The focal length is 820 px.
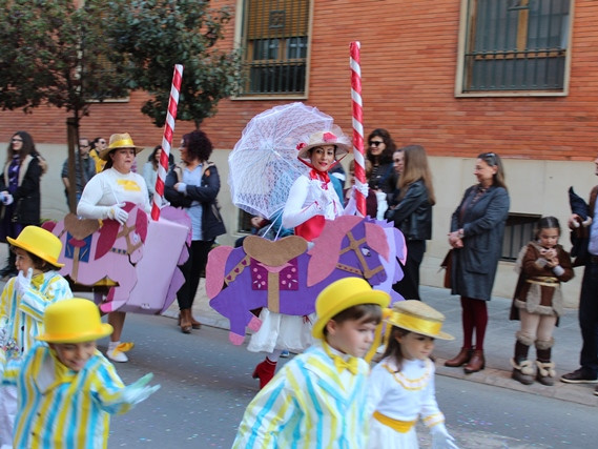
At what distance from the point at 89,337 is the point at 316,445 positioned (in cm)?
94

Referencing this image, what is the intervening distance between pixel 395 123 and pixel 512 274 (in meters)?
2.82

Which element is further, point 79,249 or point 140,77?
point 140,77

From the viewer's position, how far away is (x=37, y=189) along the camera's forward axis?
1070 centimetres

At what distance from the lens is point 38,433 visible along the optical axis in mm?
3261

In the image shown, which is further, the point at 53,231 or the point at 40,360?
the point at 53,231

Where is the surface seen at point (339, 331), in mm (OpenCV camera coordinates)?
(151, 395, 3029)

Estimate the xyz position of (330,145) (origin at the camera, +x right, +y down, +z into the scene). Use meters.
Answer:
(0.22, -0.55, 5.77)

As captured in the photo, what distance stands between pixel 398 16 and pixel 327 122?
6.17 metres

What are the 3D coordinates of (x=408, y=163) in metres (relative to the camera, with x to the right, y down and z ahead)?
(1.03, -0.57, 7.74)

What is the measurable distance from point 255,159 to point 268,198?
31 centimetres

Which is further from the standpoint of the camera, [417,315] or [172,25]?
[172,25]

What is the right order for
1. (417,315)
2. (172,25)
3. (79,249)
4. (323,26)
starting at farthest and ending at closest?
(323,26), (172,25), (79,249), (417,315)

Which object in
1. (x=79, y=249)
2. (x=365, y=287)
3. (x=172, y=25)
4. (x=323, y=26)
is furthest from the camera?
(x=323, y=26)

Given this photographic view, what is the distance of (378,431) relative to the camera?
11.8 feet

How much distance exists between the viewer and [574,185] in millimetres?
10484

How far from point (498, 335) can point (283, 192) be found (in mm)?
3494

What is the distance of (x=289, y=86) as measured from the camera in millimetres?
13712

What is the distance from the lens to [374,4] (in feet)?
40.3

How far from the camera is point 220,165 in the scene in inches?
563

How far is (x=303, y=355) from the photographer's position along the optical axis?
308 centimetres

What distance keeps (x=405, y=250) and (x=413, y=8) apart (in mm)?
7134

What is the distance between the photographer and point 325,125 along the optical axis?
6409 mm
